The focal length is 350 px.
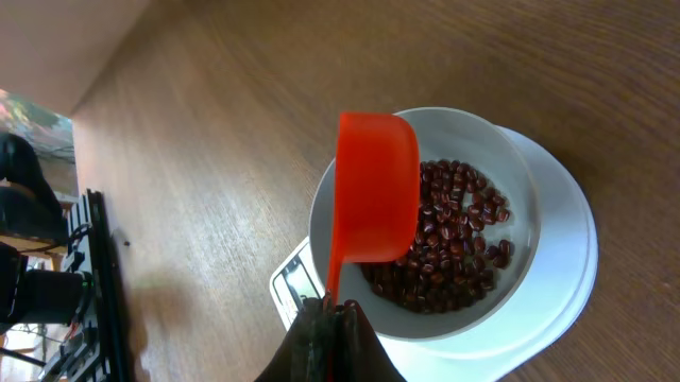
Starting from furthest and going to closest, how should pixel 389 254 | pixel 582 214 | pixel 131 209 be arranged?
pixel 131 209, pixel 582 214, pixel 389 254

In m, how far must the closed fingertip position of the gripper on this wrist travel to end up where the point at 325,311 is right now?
0.013

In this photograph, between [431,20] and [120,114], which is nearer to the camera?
[431,20]

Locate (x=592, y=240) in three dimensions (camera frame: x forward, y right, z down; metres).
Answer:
(0.180, 0.134, 0.026)

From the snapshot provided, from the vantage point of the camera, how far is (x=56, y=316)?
406mm

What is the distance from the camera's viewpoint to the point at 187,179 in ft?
1.478

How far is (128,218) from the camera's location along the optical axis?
505mm

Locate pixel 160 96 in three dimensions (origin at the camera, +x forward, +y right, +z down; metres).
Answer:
(0.576, -0.296, -0.159)

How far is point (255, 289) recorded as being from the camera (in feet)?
1.076

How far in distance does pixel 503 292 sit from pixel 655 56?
0.183m

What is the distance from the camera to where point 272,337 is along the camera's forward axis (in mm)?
299

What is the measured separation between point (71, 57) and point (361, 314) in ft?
3.085

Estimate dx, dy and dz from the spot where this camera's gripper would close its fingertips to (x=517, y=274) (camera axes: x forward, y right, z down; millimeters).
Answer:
(73, 89, 6)

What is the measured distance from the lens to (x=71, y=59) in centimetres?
74.8

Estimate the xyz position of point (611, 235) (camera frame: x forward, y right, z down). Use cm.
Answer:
(19.7, 15.8, 2.6)

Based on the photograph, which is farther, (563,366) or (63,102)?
(63,102)

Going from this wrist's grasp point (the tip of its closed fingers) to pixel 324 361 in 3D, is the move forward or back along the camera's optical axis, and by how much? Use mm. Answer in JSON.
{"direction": "back", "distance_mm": 21}

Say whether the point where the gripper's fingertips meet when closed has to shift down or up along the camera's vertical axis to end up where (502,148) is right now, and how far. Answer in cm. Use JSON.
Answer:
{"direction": "up", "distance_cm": 5.6}

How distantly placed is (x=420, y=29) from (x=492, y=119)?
124 mm

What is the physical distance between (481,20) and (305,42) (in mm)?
202

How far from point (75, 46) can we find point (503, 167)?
2.973 ft

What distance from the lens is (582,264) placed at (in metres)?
0.169

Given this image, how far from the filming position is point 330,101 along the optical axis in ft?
1.160

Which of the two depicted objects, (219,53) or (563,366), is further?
(219,53)

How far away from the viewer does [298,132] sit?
0.366m

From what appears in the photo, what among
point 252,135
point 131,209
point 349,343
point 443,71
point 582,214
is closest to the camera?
point 349,343

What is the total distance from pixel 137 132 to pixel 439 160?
1.793 feet
